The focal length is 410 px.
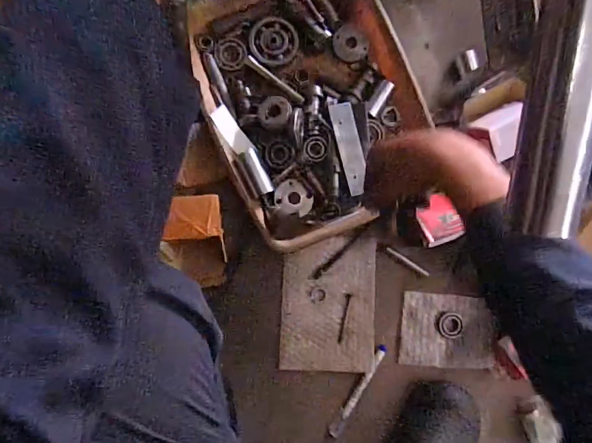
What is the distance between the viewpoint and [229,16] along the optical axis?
22.71 inches

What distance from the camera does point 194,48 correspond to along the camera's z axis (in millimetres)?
569

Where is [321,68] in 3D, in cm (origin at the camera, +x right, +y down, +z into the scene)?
(3.7, -22.0, 58.8)

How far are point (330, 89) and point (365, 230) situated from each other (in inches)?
8.16

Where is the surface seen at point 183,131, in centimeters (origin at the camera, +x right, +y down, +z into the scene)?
(-15.7, -12.6, 57.8)

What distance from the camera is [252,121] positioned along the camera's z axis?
22.47 inches

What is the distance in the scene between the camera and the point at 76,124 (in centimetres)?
51.1

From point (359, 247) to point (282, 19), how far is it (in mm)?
346

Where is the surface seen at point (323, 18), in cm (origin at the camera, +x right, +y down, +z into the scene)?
(4.0, -29.3, 58.7)

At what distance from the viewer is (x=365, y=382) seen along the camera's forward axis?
1.898 feet

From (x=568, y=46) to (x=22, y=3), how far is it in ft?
1.71

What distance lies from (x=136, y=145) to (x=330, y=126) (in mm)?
264

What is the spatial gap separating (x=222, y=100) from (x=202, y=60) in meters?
0.07

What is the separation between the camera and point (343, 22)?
23.42 inches

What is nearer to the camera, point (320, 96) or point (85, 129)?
point (85, 129)

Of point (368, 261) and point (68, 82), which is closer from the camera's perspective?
point (68, 82)

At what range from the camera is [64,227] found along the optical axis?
53.0 cm

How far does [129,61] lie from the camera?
0.53 m

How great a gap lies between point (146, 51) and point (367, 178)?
33.7 cm

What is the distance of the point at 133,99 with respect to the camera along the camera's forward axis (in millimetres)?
542

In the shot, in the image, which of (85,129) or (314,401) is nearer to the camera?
(85,129)
